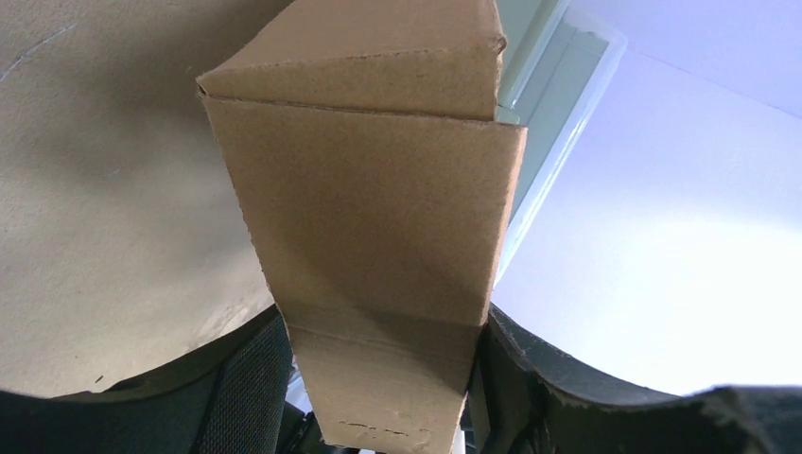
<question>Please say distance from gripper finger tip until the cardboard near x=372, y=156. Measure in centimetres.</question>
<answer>Approximately 8.2 centimetres.</answer>
